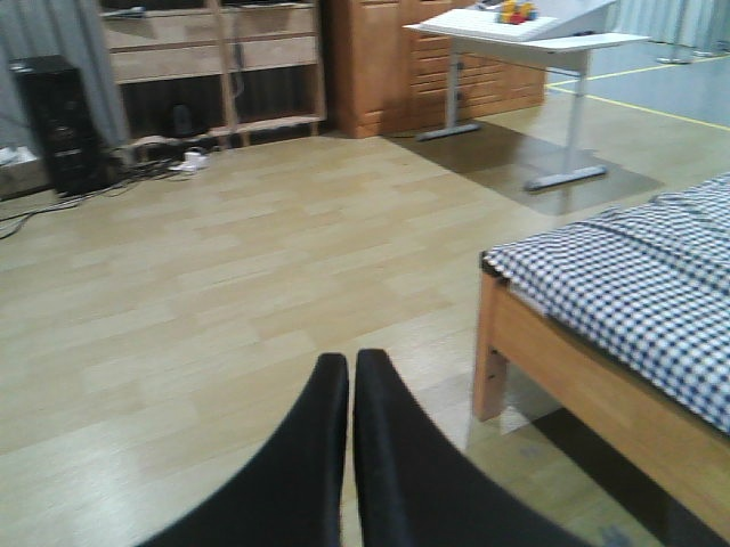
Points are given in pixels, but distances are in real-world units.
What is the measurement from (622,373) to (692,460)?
15.6 centimetres

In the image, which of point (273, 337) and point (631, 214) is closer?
point (631, 214)

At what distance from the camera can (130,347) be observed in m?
1.681

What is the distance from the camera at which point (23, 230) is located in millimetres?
2468

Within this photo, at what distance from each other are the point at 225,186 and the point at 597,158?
2003mm

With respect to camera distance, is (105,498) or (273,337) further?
(273,337)

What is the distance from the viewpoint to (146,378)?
1546 mm

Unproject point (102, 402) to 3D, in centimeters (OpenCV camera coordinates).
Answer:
(-64.7, 39.4, 147.1)

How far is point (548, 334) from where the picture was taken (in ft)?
3.508

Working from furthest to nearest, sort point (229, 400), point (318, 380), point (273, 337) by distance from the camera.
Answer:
point (273, 337) > point (229, 400) > point (318, 380)

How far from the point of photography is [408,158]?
318.3 cm

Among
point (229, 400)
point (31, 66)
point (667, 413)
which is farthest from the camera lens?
point (31, 66)

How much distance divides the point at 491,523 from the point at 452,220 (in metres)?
2.389

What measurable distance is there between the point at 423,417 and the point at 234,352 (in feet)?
5.299

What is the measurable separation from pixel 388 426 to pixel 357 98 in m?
3.495

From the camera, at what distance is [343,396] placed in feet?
0.315

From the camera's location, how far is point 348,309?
1.822 m

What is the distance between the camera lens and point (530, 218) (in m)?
2.410

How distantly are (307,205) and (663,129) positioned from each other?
7.944ft

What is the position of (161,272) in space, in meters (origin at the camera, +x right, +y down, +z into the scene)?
(-0.702, 0.080, 2.080)

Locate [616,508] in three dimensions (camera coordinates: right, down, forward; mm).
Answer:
(531, 518, 1140)

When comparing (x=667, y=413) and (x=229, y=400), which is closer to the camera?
(x=667, y=413)

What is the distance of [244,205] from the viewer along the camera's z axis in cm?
264.5
